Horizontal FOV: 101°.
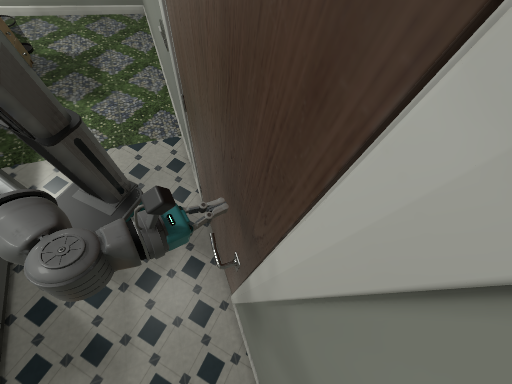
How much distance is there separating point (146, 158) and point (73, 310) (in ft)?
4.140

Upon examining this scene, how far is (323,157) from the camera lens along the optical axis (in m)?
0.127

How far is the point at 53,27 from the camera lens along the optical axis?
8.879 feet

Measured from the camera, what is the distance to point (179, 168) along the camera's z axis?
1982 millimetres

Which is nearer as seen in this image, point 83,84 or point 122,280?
point 122,280

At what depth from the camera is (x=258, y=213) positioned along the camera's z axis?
0.294 metres

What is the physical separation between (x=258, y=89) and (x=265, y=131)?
0.120 ft

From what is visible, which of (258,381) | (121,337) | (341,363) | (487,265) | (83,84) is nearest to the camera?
(487,265)

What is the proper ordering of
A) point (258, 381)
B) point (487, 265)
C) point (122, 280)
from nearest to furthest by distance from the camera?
point (487, 265) → point (258, 381) → point (122, 280)

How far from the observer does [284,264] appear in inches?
7.88

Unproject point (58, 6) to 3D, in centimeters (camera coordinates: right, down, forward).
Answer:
(-261.4, -245.6, 277.7)

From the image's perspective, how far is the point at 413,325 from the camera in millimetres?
95

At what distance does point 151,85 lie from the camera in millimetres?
2453

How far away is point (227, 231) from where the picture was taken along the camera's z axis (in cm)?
71.8

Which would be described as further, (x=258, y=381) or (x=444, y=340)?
(x=258, y=381)

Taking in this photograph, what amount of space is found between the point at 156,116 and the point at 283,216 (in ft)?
8.045

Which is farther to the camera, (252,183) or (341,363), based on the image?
(252,183)

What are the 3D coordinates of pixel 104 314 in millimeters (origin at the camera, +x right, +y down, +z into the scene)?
(-1001, 809, 1386)

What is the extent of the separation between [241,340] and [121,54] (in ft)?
11.134

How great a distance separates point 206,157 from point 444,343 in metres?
0.702

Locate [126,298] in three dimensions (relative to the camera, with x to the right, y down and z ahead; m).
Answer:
(-0.891, 0.733, 1.444)

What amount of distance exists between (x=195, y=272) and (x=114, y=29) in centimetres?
343.7

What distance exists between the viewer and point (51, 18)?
9.149ft
